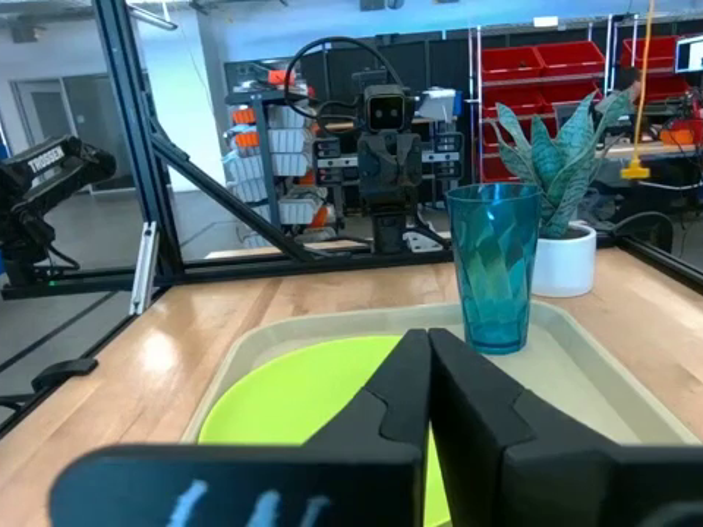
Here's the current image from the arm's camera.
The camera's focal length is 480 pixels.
Less than 300 inches between the lens and the surface at (x=488, y=167)? Answer yes or no. Yes
Less than 40 inches between the lens and the surface at (x=82, y=444)? Answer yes or no. Yes
Less than 30 inches between the lens and the surface at (x=189, y=354)? Answer yes or no. Yes
Less than 27 inches between the lens and the surface at (x=653, y=331)? Answer yes or no. Yes
